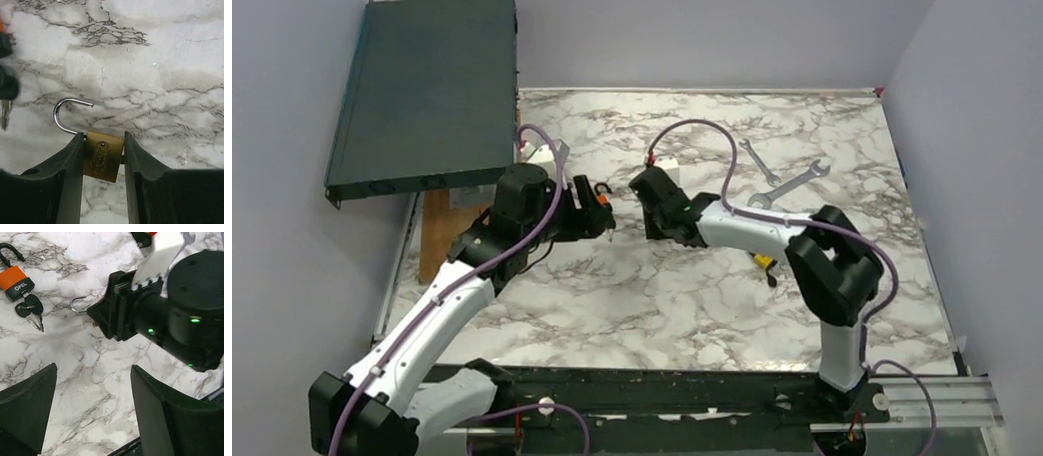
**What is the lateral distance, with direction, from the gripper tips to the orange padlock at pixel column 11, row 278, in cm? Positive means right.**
-13.2

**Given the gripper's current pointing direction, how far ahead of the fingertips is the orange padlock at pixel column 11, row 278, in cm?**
17.9

